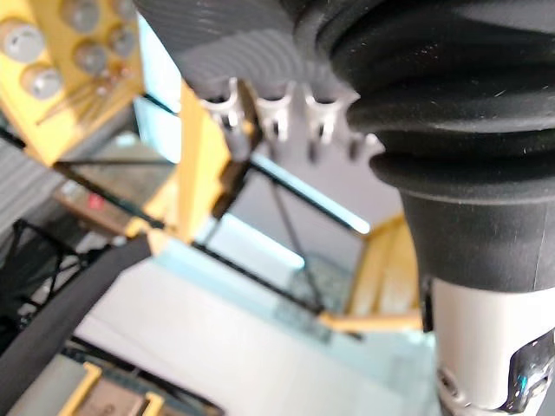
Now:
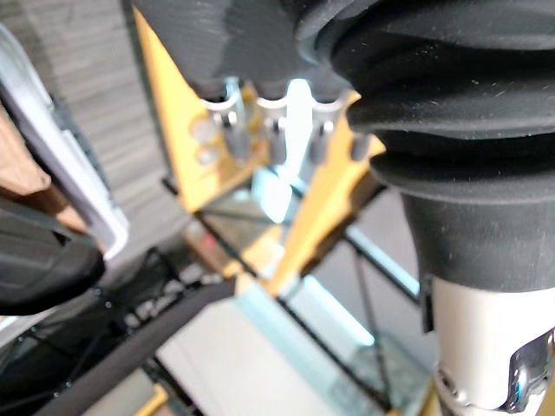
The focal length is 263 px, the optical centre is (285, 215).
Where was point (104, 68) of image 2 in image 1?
out of view
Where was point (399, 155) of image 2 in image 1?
on the gripper
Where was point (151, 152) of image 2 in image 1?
out of view
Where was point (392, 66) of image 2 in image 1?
on the gripper
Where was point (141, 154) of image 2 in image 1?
out of view
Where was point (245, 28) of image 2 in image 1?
moved
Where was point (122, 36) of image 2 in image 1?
out of view
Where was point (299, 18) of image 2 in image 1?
on the gripper
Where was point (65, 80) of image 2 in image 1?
out of view
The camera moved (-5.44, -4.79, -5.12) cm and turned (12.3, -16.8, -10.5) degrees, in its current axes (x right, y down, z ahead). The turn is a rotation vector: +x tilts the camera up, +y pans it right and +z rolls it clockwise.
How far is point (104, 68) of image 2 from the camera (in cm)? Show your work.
In image 1: out of view, so can't triangulate
Depth ≈ 68.7 cm
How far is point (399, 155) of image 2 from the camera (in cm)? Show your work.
In image 1: it moves with the camera, so can't triangulate
Depth ≈ 7.0 cm
